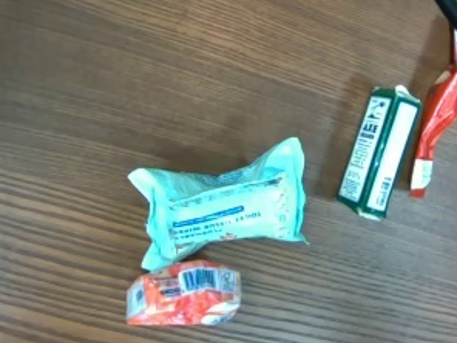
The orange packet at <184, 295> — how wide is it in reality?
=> Best guess: 0.040 meters.
